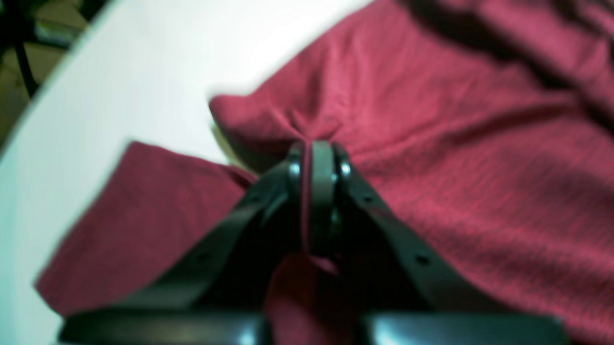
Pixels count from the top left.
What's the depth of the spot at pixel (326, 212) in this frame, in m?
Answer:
0.098 m
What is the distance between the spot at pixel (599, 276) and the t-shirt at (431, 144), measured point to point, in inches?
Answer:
3.3 in
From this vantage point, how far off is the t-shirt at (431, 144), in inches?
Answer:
5.2 in
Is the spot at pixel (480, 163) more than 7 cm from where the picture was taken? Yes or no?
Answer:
yes
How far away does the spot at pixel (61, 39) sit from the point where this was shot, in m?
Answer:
0.385 m
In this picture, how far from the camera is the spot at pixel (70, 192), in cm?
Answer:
17.9 cm
